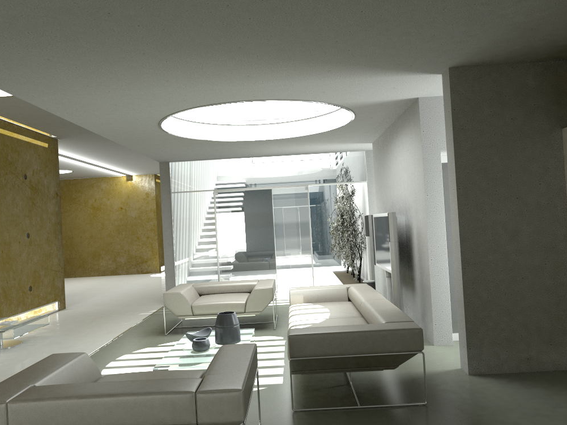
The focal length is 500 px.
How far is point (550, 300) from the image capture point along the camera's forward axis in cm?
438

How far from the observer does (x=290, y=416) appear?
3.66 m

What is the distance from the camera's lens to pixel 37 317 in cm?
699

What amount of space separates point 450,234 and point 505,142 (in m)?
1.48

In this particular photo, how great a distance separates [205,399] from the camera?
257 cm

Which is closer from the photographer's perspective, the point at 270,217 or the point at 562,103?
the point at 562,103

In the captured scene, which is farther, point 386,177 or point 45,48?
point 386,177

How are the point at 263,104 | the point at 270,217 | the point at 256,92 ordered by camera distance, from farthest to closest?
the point at 270,217
the point at 263,104
the point at 256,92

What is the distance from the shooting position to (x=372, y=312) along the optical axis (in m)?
4.50

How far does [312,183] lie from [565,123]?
5.41m

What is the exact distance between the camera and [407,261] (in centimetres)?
647

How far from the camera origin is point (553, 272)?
4383mm

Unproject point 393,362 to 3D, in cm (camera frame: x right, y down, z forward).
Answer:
(84, 115, 386)

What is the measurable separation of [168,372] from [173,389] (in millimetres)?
909

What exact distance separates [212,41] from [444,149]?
9.97 ft

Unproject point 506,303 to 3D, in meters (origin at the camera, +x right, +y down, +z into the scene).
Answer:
(1.94, 0.79, 4.38)

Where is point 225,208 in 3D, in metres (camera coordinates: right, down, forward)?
(-1.10, -0.07, 9.44)

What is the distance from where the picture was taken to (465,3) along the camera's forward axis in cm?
310

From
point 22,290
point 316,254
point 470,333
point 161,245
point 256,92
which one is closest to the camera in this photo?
point 470,333

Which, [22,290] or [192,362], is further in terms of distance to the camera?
[22,290]

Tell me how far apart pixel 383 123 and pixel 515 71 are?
8.39 feet

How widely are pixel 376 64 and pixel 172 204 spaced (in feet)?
20.0

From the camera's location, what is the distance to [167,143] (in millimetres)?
7489
